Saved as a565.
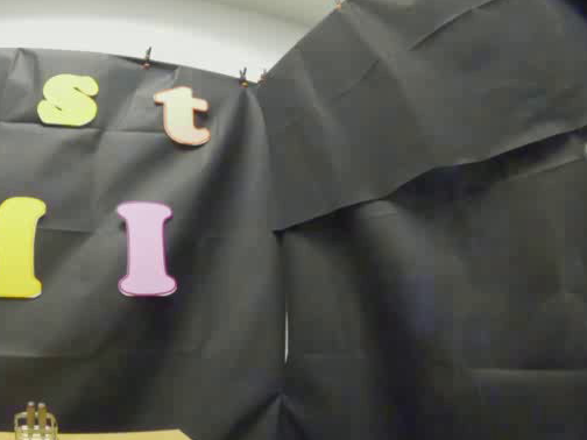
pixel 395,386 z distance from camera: 756 mm
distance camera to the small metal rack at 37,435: 392 mm
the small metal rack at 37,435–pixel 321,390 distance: 735 mm
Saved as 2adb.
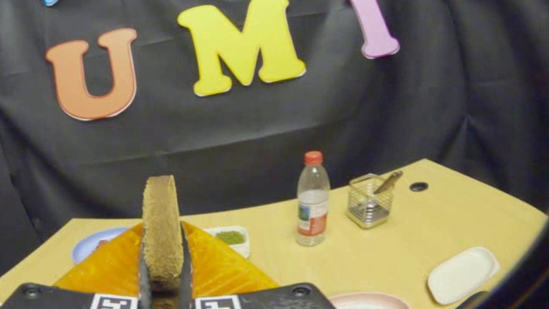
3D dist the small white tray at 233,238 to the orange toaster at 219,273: 540 mm
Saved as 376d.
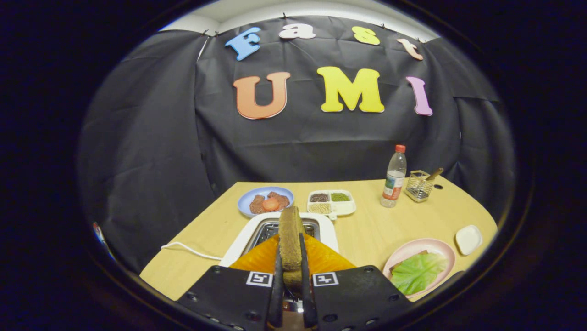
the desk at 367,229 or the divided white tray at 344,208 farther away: The divided white tray
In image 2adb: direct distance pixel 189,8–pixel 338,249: 859 mm
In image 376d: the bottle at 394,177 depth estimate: 391 mm
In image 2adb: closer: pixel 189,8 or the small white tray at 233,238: The small white tray at 233,238
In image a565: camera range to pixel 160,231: 1045 mm
